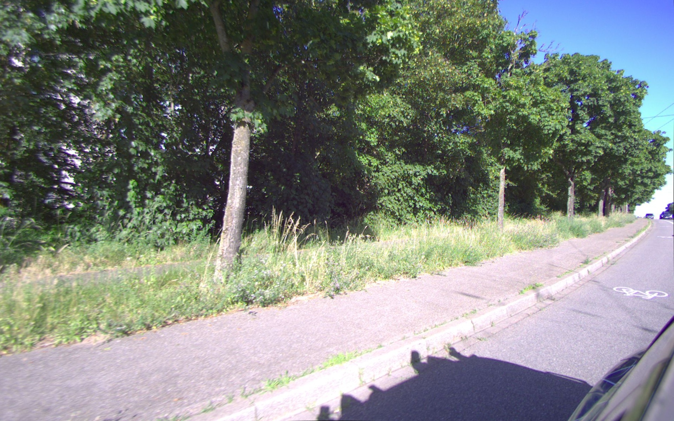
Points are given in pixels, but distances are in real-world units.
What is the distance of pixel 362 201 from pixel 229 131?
702 centimetres

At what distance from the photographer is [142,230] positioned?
339 inches

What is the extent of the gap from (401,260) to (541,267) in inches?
142

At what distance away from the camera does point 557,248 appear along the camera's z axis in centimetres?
1153

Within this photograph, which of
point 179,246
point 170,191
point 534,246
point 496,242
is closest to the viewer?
point 179,246

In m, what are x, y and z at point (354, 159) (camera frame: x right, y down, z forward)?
(0.79, -1.61, 12.53)

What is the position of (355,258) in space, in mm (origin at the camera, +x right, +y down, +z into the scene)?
(469, 1031, 7143)

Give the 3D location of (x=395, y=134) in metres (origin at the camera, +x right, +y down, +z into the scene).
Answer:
(2.73, -2.98, 14.99)

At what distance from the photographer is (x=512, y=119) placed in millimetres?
12090

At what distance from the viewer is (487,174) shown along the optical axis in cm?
2322

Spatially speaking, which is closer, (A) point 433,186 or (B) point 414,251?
(B) point 414,251

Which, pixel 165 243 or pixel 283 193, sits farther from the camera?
pixel 283 193

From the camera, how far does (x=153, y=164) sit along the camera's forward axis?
335 inches

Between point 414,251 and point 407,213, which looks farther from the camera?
point 407,213

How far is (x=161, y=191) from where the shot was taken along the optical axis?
8847 mm

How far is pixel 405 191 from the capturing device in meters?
15.2

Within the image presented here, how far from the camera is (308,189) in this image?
11.3m

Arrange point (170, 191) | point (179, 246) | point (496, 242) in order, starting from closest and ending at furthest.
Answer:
point (179, 246), point (170, 191), point (496, 242)

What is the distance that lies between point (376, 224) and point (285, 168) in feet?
17.5

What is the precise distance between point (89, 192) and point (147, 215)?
4.42 ft

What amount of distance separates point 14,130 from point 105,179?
17236mm

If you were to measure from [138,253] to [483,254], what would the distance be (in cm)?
772

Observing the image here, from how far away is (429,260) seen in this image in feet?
24.3
